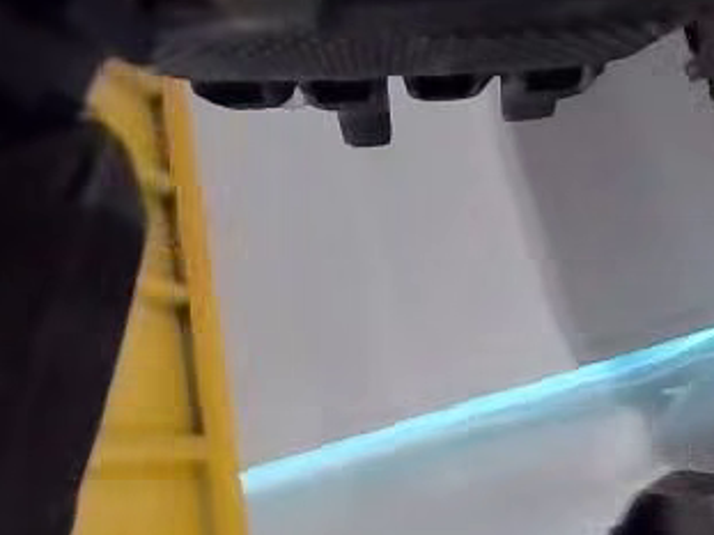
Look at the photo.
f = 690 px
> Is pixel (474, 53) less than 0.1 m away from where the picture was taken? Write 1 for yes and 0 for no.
1
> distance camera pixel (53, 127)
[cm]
5.4 cm
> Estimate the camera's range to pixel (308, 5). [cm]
4.8 cm
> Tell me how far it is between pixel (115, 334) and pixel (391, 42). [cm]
3.8 cm
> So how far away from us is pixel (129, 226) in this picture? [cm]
6.3 cm
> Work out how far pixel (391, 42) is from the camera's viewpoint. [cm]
5.6 cm
